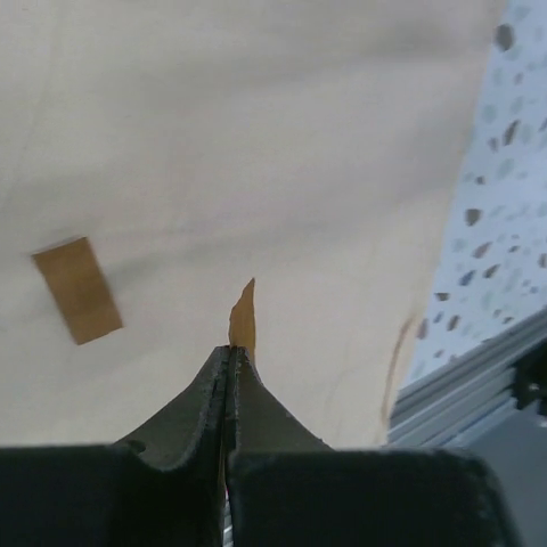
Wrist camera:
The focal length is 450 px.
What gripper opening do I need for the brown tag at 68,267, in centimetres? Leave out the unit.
2.5
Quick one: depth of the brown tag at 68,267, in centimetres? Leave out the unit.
20.8
